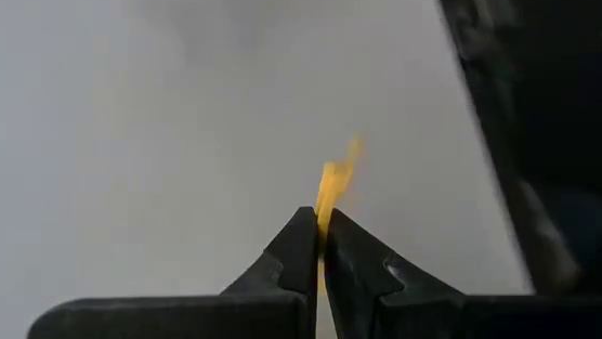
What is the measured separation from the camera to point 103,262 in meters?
0.27

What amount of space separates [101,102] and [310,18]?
0.703 feet

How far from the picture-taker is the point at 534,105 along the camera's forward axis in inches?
11.69

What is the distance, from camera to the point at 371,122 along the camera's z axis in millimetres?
309

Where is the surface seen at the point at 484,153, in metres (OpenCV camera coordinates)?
(0.154, -0.014, 0.299)

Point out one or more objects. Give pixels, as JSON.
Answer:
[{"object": "yellow rubber band", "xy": [332, 183]}]

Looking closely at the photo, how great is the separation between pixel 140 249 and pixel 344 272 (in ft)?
0.77

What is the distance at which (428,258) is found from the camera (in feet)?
0.89

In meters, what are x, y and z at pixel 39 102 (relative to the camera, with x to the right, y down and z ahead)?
(-0.242, -0.062, 0.312)

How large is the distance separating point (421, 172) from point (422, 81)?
0.290 ft

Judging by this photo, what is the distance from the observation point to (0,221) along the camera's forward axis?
0.27 meters

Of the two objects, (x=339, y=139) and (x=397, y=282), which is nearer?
(x=397, y=282)

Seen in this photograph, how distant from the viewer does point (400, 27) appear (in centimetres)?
34.3

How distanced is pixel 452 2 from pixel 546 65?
10.7 centimetres

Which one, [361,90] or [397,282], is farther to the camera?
[361,90]

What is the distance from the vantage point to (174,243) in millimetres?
271

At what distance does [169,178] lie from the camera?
11.38 inches

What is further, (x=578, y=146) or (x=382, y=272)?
(x=578, y=146)
